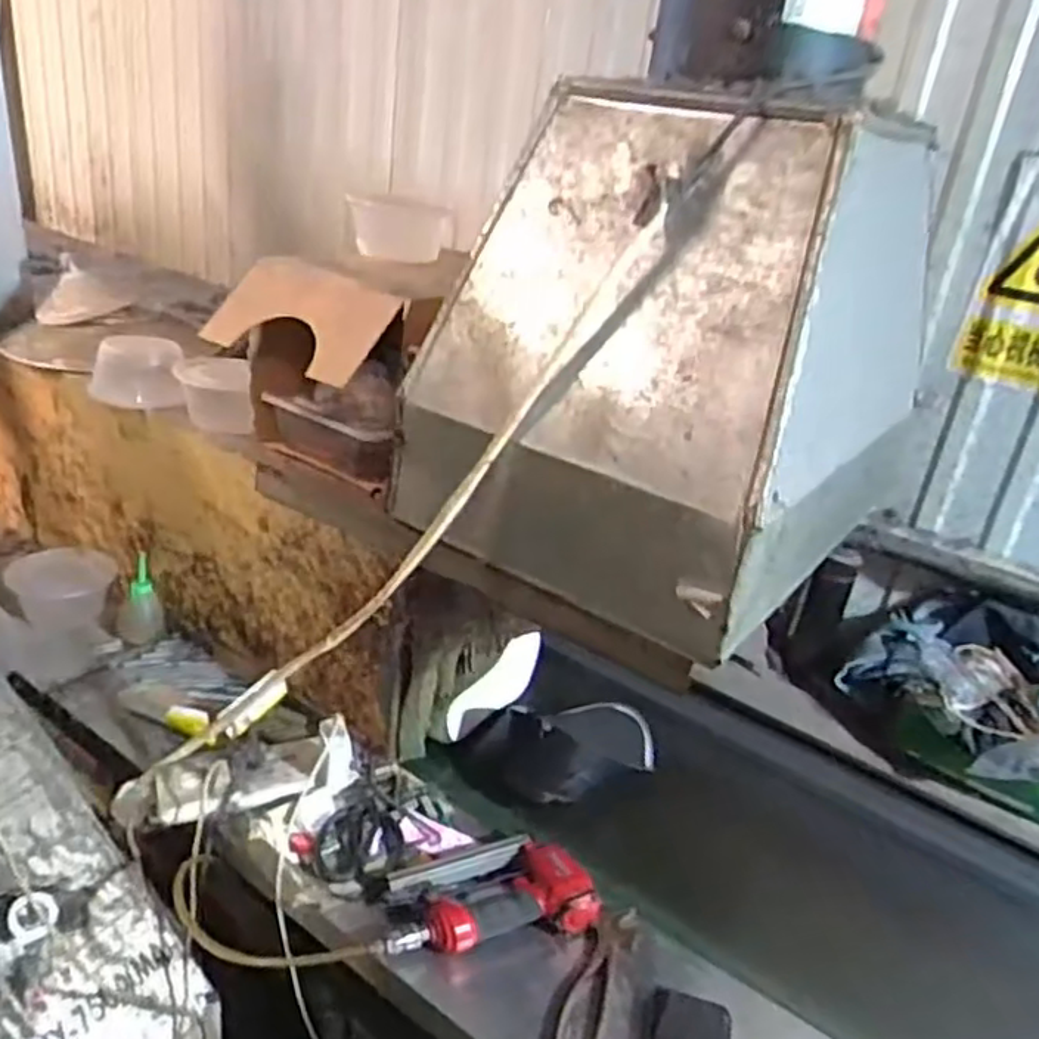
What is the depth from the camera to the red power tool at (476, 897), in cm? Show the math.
Opposite edges: (382, 942), (601, 908)
Real size across the view: about 20.7 cm
Size in the image = sqrt((601 - 382)^2 + (942 - 908)^2) = 222 px
Focal length: about 850 px
Depth = focal length * real size / size in the image = 850 * 20.7 / 222 = 79.3 cm
